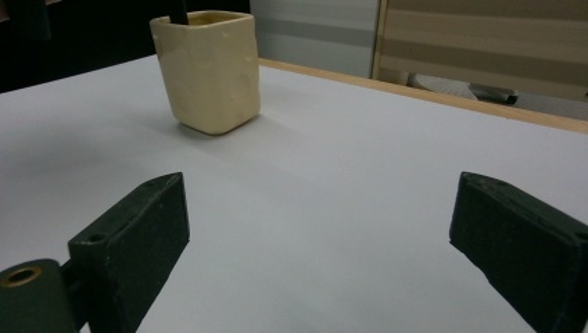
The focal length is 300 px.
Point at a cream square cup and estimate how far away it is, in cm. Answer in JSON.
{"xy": [207, 50], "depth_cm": 26.7}
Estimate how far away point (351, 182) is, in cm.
25.1
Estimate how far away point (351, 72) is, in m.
1.530
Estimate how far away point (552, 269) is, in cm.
6.3
